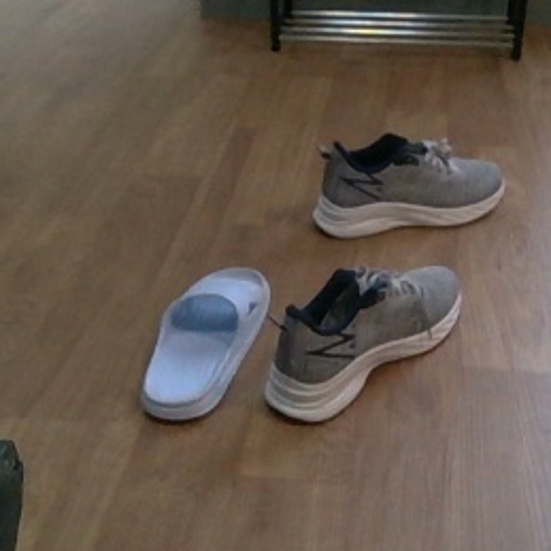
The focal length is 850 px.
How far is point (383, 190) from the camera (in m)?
1.152
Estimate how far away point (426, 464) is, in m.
0.788
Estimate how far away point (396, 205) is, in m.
1.156
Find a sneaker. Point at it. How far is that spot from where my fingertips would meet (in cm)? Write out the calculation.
Where the fingertips would meet: pixel (371, 472), depth ≈ 10.0 cm
Sneaker: pixel (373, 315), depth ≈ 89.0 cm
Forward = object depth - fingertip depth = 89.0 - 10.0 = 79.0 cm
Right of the fingertips ≈ 6.4 cm
Down from the fingertips ≈ 1.3 cm
Distance = √(forward² + right² + down²) = √(79.0² + 6.4² + 1.3²) = 79.3 cm
